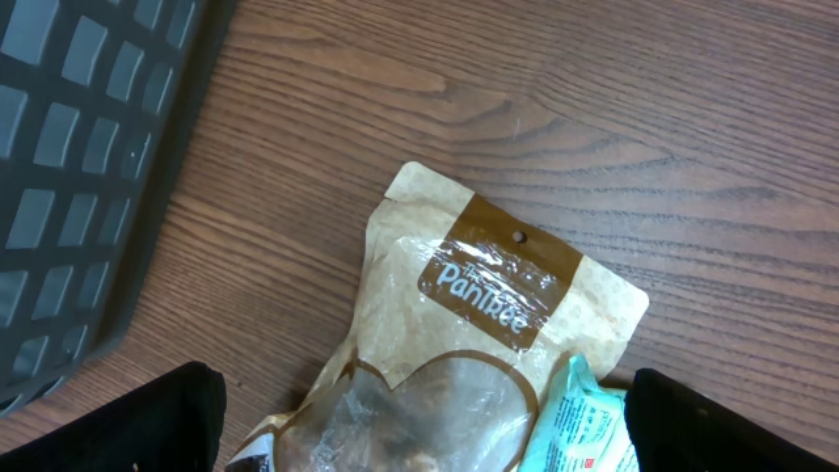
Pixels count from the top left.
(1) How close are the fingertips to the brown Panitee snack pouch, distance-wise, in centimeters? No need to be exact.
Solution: 13 centimeters
